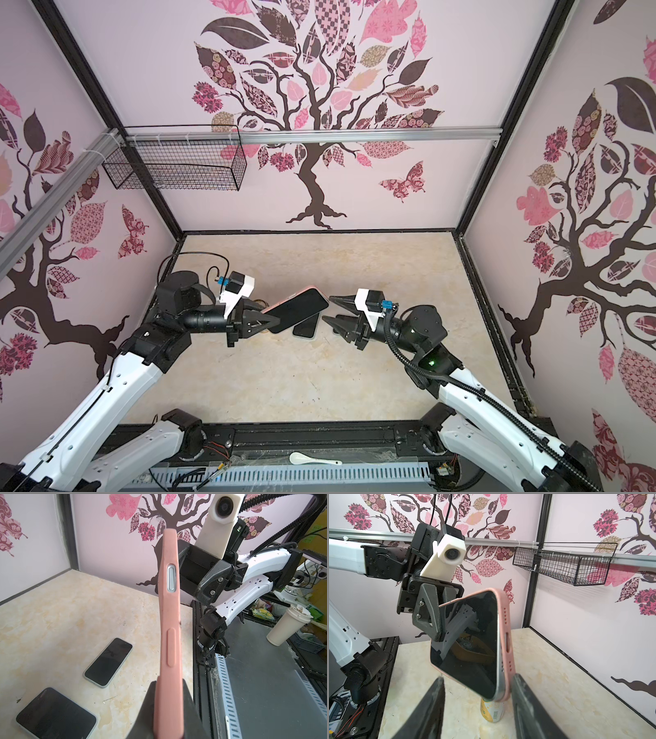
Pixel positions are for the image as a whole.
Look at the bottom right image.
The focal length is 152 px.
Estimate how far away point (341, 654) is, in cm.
36.3
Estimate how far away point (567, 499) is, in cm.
68.7
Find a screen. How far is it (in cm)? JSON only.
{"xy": [470, 643], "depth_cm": 12.7}
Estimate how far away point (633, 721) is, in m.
0.431
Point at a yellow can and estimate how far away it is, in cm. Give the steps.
Pixel: (493, 711)
Edges: (480, 709), (503, 712)
Size in pixels = √((503 - 480)² + (712 - 709)²) = 23 px
Physical size ≈ 6.0 cm
Depth = focal length × physical size / size in pixels = 152 × 6.0 / 23 = 39.7 cm
